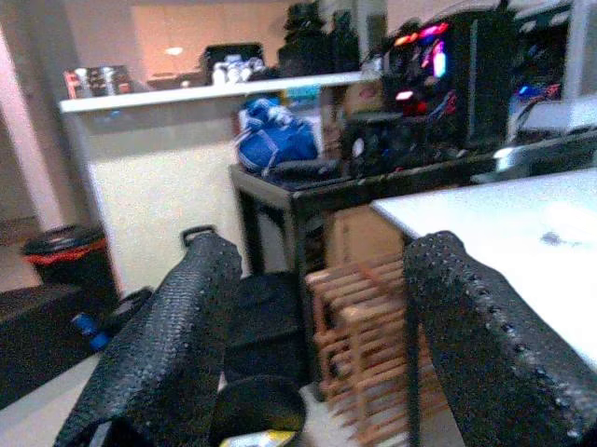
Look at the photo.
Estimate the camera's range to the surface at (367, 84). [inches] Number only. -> 55.9
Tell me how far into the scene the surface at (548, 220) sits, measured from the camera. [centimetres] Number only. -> 49.2
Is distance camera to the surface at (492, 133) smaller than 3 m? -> yes
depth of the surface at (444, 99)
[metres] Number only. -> 1.178
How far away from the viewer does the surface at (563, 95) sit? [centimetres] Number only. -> 123.4
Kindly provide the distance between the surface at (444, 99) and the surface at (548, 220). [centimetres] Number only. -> 79.3
